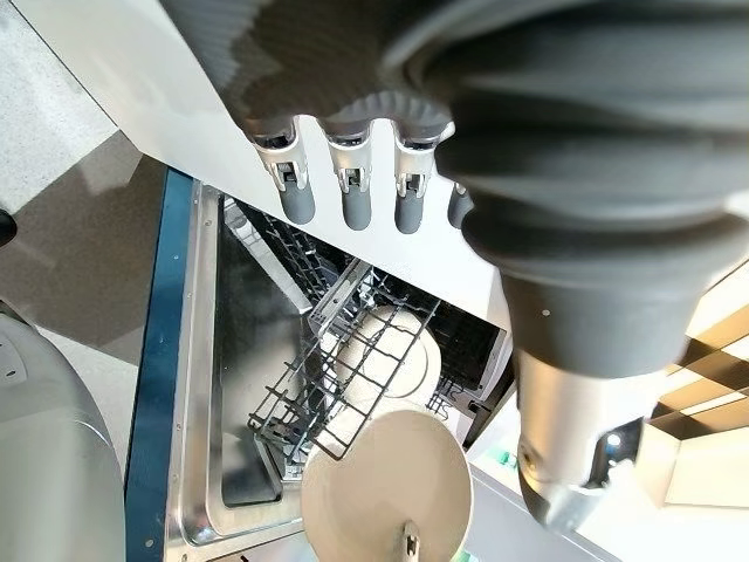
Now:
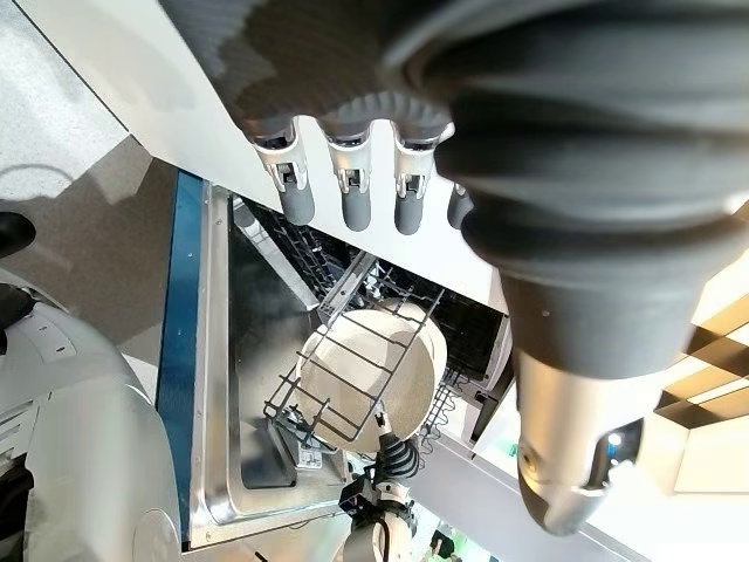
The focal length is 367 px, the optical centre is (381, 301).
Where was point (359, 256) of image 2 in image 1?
[353, 264]
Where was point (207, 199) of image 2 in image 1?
[197, 199]
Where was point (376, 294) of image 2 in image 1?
[369, 302]
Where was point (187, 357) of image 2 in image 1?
[169, 365]
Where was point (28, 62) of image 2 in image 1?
[14, 53]
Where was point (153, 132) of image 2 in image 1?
[144, 129]
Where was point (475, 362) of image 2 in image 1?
[470, 371]
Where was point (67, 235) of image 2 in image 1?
[50, 232]
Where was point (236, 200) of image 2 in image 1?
[228, 201]
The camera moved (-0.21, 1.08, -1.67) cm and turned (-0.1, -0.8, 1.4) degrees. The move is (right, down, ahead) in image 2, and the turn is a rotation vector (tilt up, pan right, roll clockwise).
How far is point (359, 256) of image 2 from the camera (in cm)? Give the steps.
Match in image 1: (353, 264)
Lens distortion: small
With the camera's turn undone = (353, 264) rotated by (0.1, 0.8, -1.4) degrees = (357, 264)
Parallax in y = 264 - 256 = 8 px, too small to triangulate
Estimated depth ~ 54.9 cm
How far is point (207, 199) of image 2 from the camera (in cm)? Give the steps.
Match in image 1: (197, 199)
Lens distortion: small
With the camera's turn undone = (197, 199) rotated by (0.1, 0.8, -1.4) degrees = (201, 203)
Parallax in x = 201 - 207 = -6 px, too small to triangulate
Estimated depth ~ 57.8 cm
